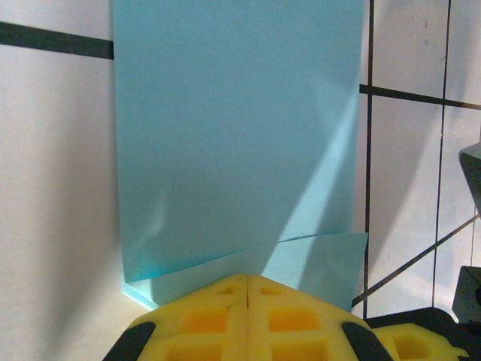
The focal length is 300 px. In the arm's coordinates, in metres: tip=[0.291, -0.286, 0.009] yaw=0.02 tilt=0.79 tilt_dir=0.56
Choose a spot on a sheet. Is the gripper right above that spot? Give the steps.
Sheet: pixel (240, 135)
Going straight down, the gripper lands at: (239, 288)
Offset right in the image ~ 0.000 m
Offset up in the image ~ 0.048 m
Image right, in the arm's axes = (cos(yaw), sin(yaw)) = (cos(0.02), sin(0.02)) = (1.000, 0.020)
Image up, in the arm's axes = (-sin(yaw), cos(yaw)) = (-0.020, 1.000)
Move = offset right * image right + offset up * image up = 0.000 * (1.000, 0.020) + 0.048 * (-0.020, 1.000) = (-0.001, 0.048) m
New position = tip + move = (0.291, -0.286) + (-0.001, 0.048) = (0.290, -0.238) m
Distance to move = sqrt((-0.001)**2 + 0.048**2) = 0.048 m
Lined up (within 0.02 m)? 0.048 >= 0.02, so no
